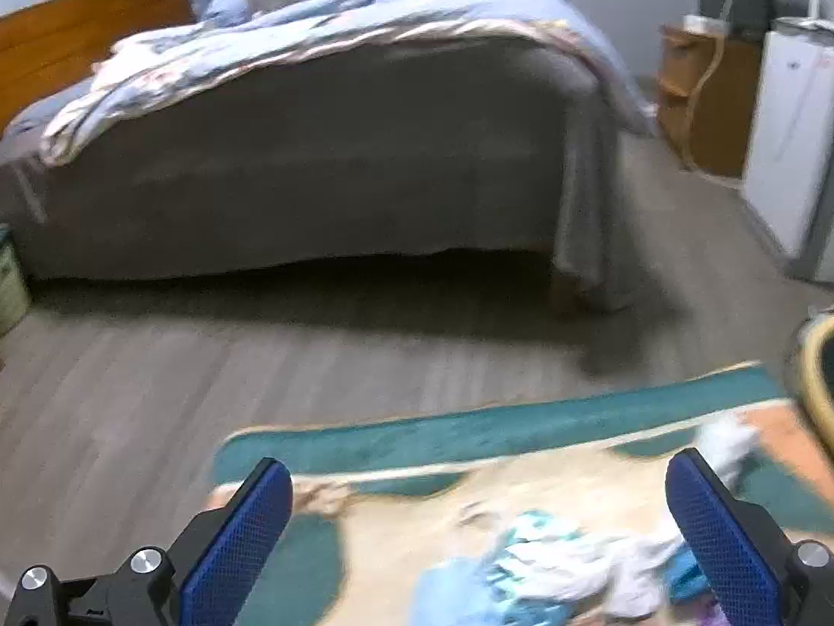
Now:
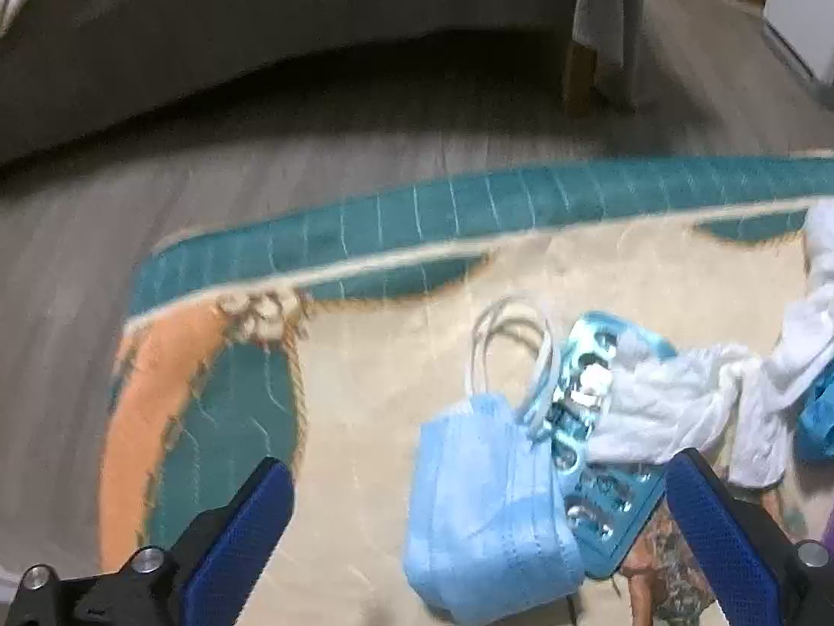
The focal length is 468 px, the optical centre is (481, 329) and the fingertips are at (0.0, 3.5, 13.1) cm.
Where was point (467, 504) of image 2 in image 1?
[445, 613]
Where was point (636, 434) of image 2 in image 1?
[549, 582]
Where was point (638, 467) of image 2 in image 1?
[549, 602]
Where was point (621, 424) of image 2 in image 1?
[539, 576]
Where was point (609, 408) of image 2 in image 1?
[533, 568]
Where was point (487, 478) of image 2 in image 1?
[457, 600]
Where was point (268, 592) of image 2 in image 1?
out of view
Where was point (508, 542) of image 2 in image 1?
out of view
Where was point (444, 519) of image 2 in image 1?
[430, 620]
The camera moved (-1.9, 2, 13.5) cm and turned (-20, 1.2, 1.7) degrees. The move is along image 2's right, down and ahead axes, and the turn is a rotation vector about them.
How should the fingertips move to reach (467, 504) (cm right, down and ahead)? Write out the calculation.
Match in image 1: (445, 613)
Lens distortion: too large to triangulate
Depth: about 14.7 cm
Right of the camera: about -0.4 cm
Down from the camera: about 5.8 cm
From the fingertips = (right, down, depth) - fingertips = (-0.4, 5.8, 14.7) - (0.0, 3.5, 13.1) = (-0.4, 2.3, 1.6) cm
Between the fingers? no
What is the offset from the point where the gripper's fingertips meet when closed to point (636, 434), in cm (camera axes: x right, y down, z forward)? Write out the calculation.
Match in image 1: (549, 582)
Lens distortion: significant, but it mostly cancels in the depth
Without the rotation = (549, 582) rotated by (20, -1.2, -1.7) degrees = (536, 396)
Disparity in x = 536 - 636 = -100 px
Pixels from centre = 536 - 481 = 55 px
Depth = (focal length * move right - pixels from centre * move ahead) / disparity = (468 * (-1.9) - 55 * 13.5) / (-100) = (-889.2 - 742.5) / (-100) = -1631.7 / (-100) = 16.3 cm
Right of the camera: about 5.7 cm
Down from the camera: about 3.9 cm
From the fingertips = (right, down, depth) - fingertips = (5.7, 3.9, 16.3) - (0.0, 3.5, 13.1) = (5.7, 0.4, 3.2) cm
Between the fingers? no
